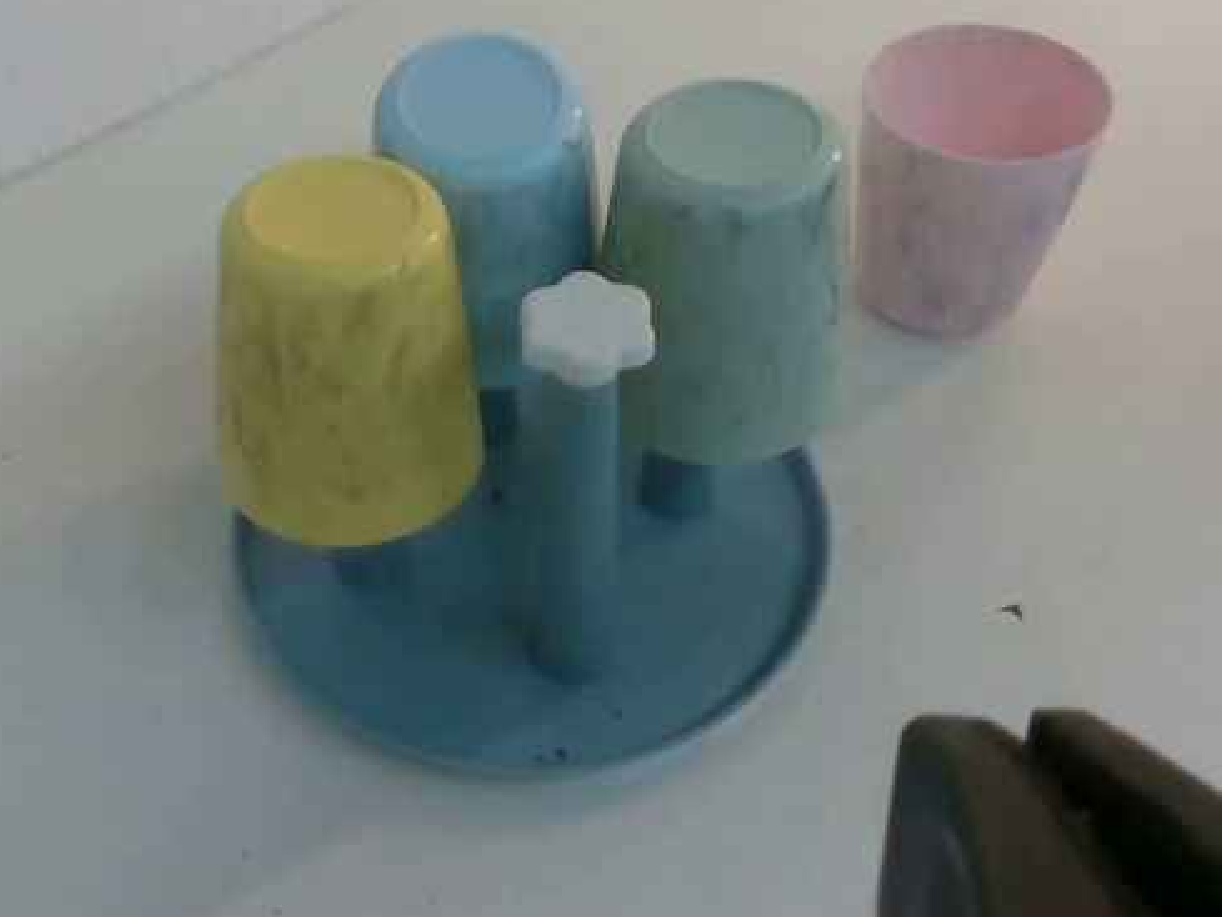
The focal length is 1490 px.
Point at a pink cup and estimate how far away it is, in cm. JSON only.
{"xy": [985, 118], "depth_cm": 52.8}
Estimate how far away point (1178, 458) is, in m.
0.47
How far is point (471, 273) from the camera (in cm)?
41.0
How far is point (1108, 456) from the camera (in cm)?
47.6
